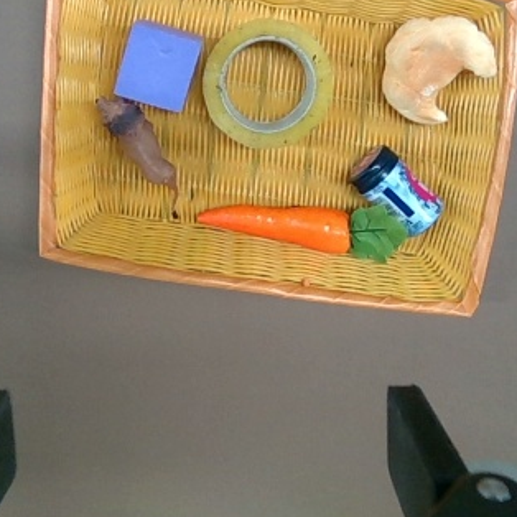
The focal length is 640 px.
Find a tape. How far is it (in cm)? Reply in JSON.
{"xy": [303, 117], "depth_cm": 56.5}
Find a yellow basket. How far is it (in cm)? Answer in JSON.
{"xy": [106, 219], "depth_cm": 59.9}
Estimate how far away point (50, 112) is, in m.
0.53
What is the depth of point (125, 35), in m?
0.58
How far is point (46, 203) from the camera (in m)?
0.55
